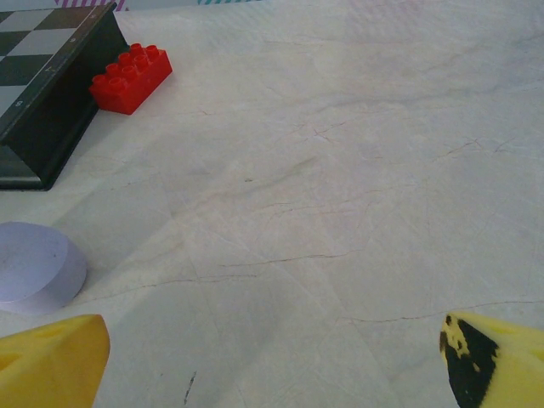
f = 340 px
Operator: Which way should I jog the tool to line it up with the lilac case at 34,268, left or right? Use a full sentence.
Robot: To line up with the lilac case at 34,268, the gripper must shift left.
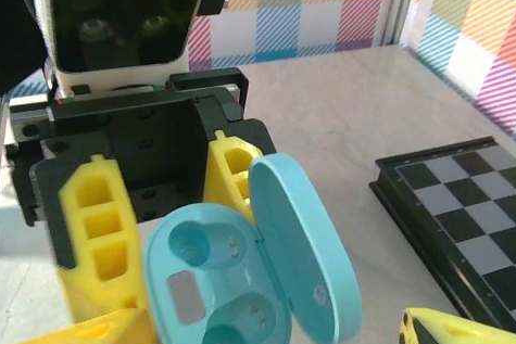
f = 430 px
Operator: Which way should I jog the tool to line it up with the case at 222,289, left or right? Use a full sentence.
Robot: To line up with the case at 222,289, the gripper must shift left.
